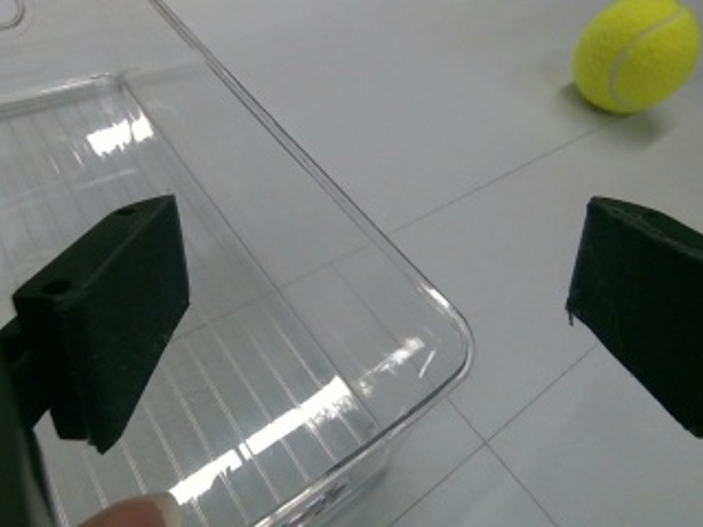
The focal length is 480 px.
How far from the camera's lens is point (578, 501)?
15.3 centimetres

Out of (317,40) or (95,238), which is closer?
(95,238)

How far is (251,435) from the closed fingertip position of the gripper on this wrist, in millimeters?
82

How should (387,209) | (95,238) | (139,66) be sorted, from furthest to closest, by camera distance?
(139,66), (387,209), (95,238)

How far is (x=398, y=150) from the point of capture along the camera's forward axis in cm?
26.0

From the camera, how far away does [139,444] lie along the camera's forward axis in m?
0.145

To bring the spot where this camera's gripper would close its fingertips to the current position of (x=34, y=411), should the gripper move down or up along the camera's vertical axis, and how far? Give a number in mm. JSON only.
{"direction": "down", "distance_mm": 26}

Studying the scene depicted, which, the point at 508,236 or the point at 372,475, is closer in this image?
the point at 372,475

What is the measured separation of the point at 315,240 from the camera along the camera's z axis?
0.209 m

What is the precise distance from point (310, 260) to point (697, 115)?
12.05 inches

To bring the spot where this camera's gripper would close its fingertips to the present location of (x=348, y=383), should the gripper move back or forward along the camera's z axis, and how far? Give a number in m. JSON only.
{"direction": "forward", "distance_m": 0.060}

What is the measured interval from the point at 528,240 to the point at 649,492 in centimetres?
11.4

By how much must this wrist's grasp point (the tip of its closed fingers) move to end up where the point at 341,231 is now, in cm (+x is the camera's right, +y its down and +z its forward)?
(-0.9, -1.0, 10.8)

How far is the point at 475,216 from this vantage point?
0.234m

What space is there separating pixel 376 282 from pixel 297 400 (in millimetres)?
62

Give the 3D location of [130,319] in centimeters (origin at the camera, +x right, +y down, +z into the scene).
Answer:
(-3.7, 0.9, 7.9)

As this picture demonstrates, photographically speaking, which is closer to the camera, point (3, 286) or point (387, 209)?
point (3, 286)

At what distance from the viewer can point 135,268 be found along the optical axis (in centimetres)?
8.1

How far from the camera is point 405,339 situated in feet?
0.602

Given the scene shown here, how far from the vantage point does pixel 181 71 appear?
0.278 meters

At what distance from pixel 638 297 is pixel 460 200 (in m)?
0.162

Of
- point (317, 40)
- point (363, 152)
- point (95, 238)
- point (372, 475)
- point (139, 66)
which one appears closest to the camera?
point (95, 238)

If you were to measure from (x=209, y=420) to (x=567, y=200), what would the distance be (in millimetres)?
206

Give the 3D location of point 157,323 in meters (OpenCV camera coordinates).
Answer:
(-0.036, 0.011, 0.089)

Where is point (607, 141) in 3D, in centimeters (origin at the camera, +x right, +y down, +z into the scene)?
(15.8, -7.6, 29.4)

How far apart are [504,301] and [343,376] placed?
79mm

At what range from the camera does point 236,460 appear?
0.479ft
